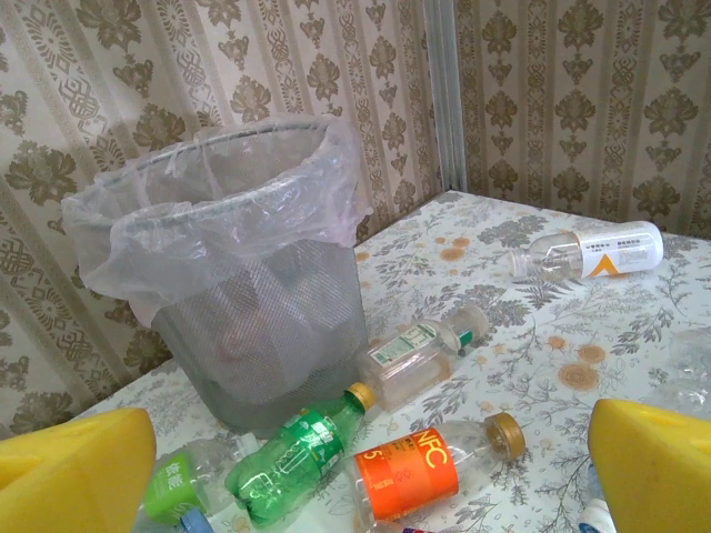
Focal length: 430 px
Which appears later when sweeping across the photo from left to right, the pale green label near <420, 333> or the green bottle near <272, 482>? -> the pale green label
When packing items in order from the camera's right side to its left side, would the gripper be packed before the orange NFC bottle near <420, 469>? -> no
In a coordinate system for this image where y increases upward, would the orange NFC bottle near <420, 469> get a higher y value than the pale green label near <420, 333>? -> no
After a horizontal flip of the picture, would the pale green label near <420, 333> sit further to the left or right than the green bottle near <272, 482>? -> left
